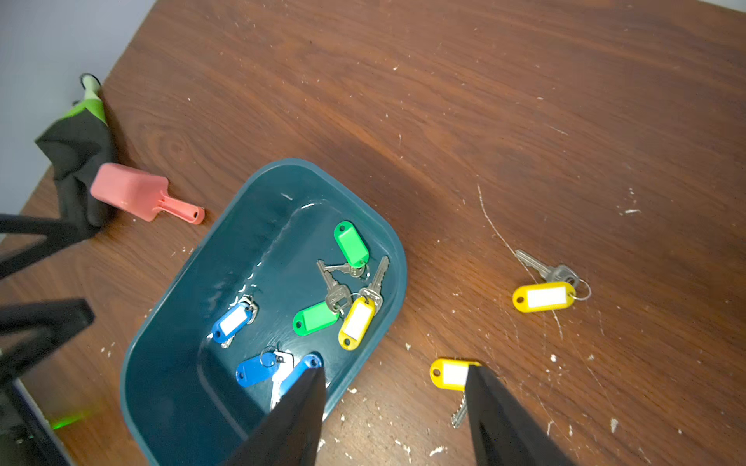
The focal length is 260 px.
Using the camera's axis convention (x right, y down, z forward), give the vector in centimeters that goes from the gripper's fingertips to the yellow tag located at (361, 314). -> (-2.8, 2.0, 15.2)
